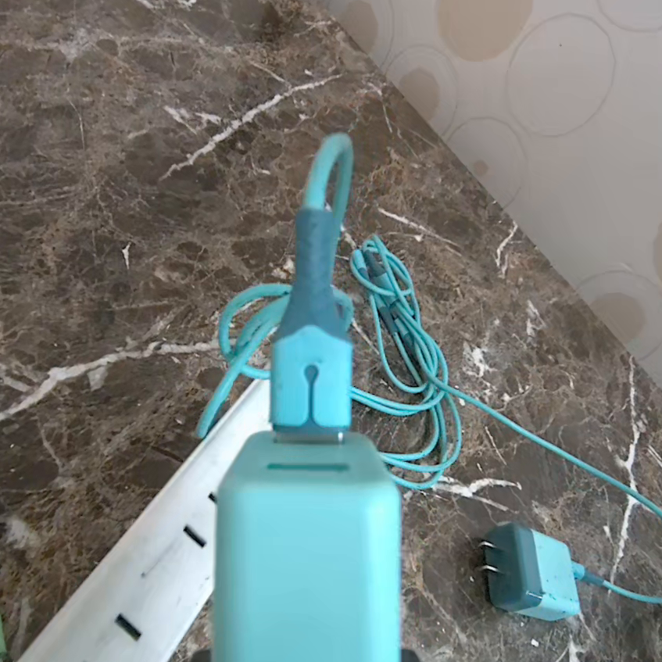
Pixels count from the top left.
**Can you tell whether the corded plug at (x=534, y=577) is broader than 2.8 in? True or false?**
False.

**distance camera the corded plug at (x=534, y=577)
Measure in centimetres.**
About 28.7 cm.

